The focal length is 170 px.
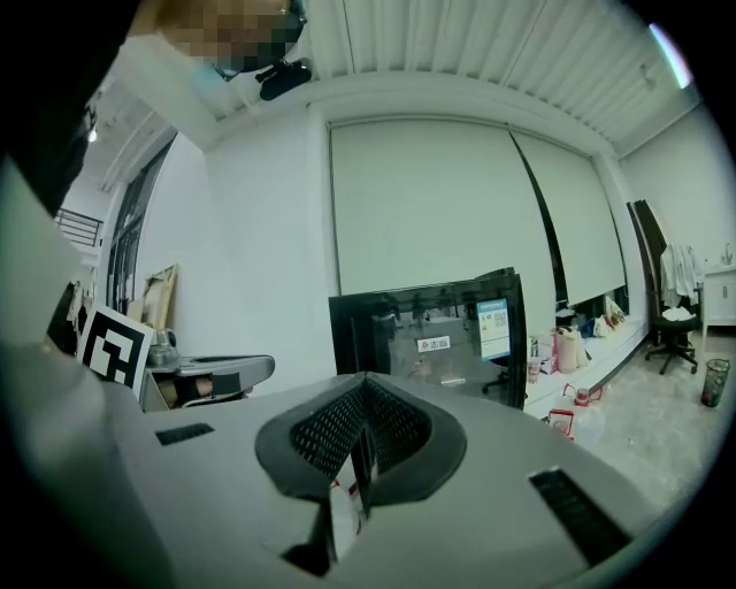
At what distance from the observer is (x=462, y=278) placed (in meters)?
1.055

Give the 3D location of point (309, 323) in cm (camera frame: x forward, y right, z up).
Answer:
(94.5, -33.6, -19.0)

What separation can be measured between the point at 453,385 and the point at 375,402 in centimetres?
27.9

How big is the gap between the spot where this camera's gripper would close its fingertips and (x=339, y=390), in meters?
0.022

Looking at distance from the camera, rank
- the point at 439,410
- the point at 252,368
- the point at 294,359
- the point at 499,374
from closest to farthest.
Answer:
the point at 439,410 → the point at 252,368 → the point at 499,374 → the point at 294,359

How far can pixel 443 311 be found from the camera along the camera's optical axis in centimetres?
30.1

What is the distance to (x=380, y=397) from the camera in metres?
0.090

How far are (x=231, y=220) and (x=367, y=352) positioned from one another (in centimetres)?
139.3

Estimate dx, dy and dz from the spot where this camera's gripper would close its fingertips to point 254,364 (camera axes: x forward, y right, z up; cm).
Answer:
(4.8, -11.3, -2.4)

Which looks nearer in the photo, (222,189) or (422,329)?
(422,329)

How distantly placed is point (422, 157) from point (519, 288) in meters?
1.358

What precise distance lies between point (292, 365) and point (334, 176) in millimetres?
1339

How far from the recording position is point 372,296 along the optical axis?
0.311m

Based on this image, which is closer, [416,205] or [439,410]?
[439,410]

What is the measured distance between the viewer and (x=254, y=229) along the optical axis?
1012 mm

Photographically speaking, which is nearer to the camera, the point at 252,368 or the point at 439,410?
the point at 439,410

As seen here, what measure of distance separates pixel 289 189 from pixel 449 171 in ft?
3.887

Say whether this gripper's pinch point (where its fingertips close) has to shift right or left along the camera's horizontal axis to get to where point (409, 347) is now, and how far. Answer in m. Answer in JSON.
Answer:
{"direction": "right", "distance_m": 0.081}

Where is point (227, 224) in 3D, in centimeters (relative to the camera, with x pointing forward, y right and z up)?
(103.1, -105.3, 48.6)

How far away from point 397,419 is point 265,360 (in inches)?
6.14

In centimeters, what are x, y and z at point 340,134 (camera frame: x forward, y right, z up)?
(120.5, -24.7, 136.9)

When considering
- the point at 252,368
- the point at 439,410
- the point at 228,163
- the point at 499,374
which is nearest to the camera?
the point at 439,410

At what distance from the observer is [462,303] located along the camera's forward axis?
299mm

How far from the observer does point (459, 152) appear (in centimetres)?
113.3

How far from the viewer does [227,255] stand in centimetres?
101.4

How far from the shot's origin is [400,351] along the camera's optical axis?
0.302m

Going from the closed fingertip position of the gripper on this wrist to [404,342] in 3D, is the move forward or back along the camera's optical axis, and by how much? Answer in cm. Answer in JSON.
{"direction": "forward", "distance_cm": 19.6}
